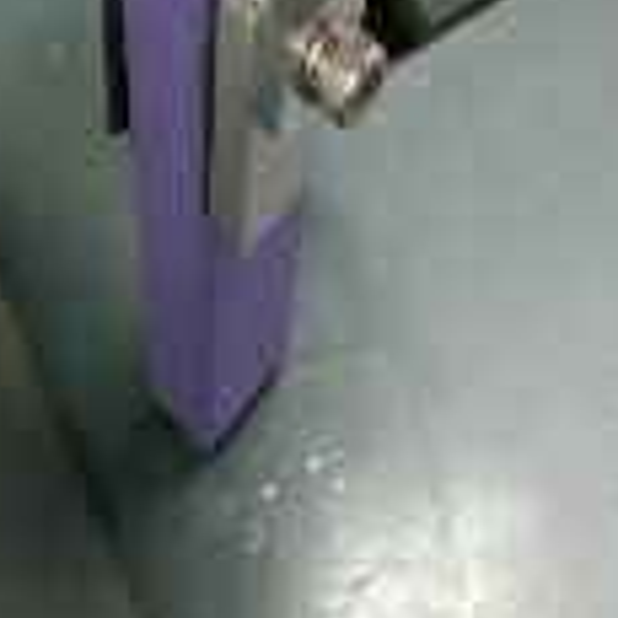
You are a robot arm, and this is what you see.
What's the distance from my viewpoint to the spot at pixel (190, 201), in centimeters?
16.0cm.
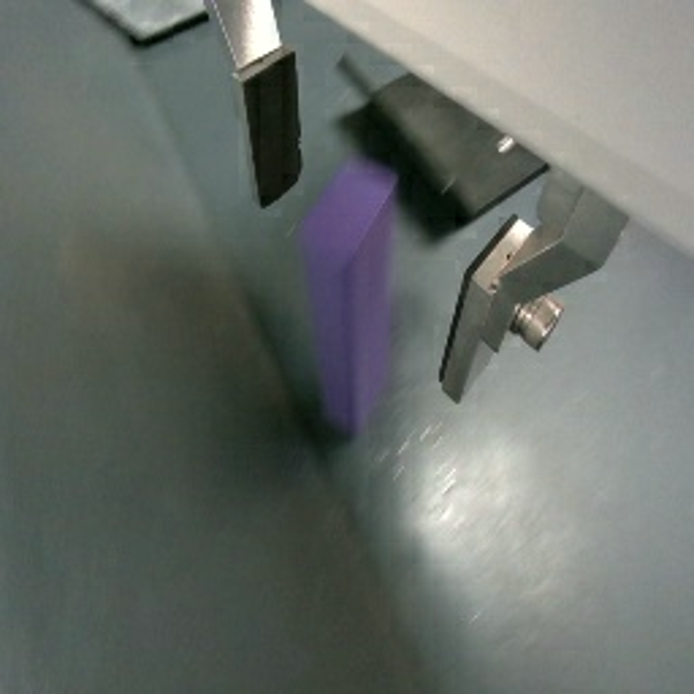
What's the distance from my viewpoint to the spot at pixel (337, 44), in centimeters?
37.1cm.
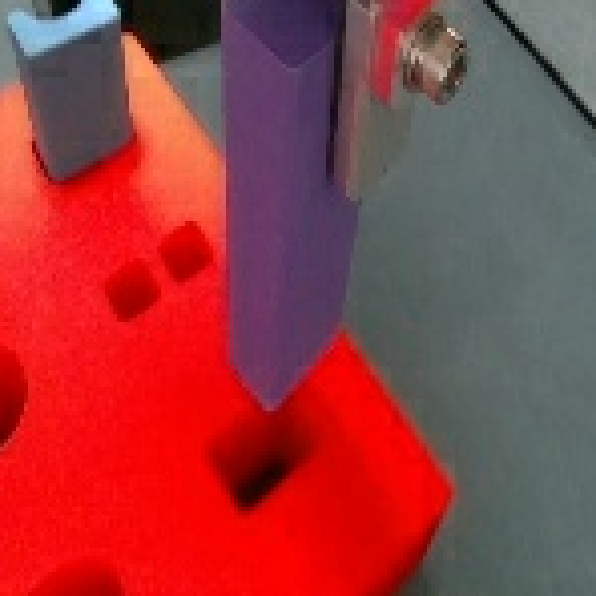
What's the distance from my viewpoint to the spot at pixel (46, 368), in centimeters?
22.6cm.
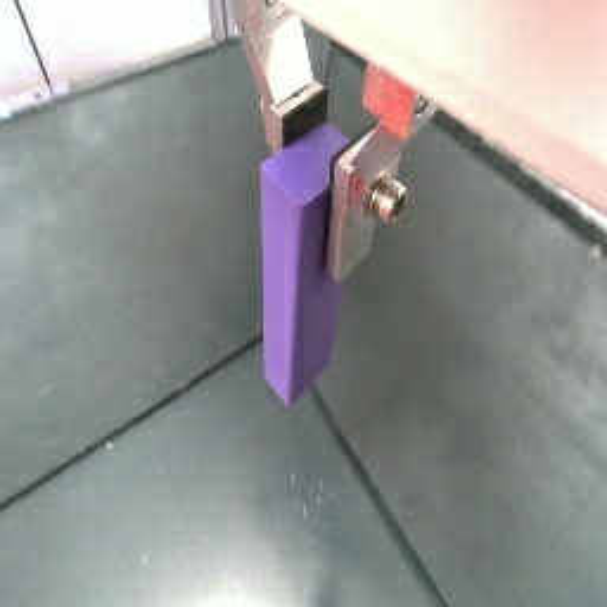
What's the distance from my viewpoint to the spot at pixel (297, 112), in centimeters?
13.4cm.
